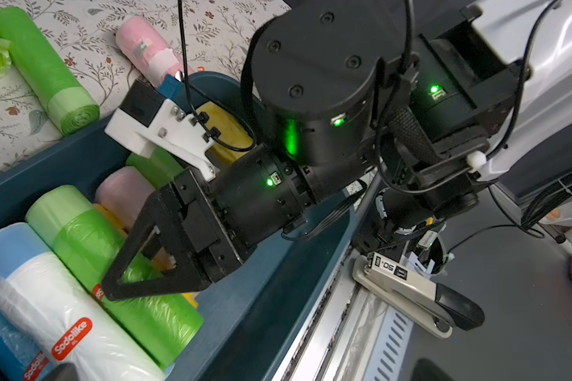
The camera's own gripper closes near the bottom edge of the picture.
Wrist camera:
Query: For alignment with the storage box located at (229,355), would you move the gripper left or right?
Result: left
Query: would 0.35 m of forward travel leave the gripper short of the storage box located at (229,355)
Result: Nope
Query: Determine the axial distance between the fingertips and the white-and-blue roll located at (73,319). [metres] Digits only.
Result: 0.092
Query: Is the white-and-blue roll located at (73,319) left or right of the robot hand?
Result: left
